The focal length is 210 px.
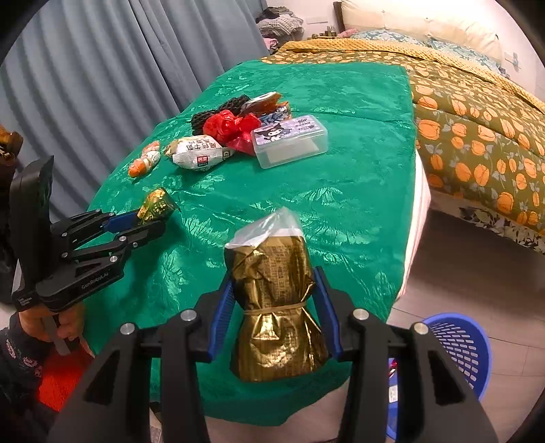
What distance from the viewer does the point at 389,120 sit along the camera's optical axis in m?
0.256

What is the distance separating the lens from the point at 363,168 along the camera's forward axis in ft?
0.676

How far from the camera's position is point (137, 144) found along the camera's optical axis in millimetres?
1122

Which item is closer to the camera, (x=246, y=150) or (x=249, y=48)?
(x=246, y=150)

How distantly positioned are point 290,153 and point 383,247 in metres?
0.152

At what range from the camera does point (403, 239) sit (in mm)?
138

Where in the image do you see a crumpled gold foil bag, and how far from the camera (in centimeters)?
[276, 307], 9.3 centimeters

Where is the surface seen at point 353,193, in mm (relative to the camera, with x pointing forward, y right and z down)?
(189, 77, -31)

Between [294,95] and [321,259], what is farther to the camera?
[294,95]

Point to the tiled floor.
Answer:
(477, 273)

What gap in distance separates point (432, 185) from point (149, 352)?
1.661ft

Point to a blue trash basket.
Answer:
[456, 344]

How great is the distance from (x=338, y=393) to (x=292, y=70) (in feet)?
3.151

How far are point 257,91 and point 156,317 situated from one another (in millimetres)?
550

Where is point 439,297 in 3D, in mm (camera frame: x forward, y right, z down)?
(459, 506, 220)

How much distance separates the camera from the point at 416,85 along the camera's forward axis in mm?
326

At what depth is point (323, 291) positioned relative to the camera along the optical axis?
0.310 feet

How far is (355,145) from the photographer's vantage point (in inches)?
9.33

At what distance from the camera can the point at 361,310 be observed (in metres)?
0.075

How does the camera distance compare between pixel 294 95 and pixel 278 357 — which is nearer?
pixel 278 357

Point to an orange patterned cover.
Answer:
(477, 119)
